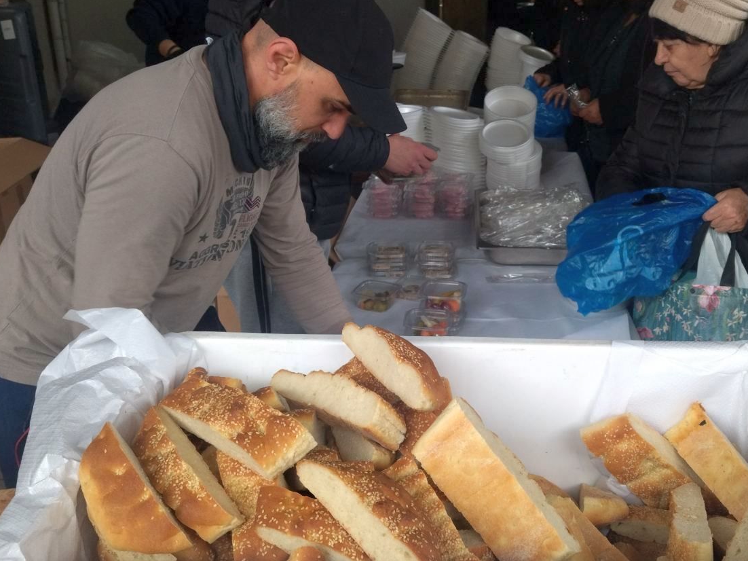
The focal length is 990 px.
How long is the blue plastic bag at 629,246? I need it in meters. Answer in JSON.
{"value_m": 0.37}

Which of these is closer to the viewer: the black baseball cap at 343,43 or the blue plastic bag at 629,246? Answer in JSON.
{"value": "black baseball cap"}

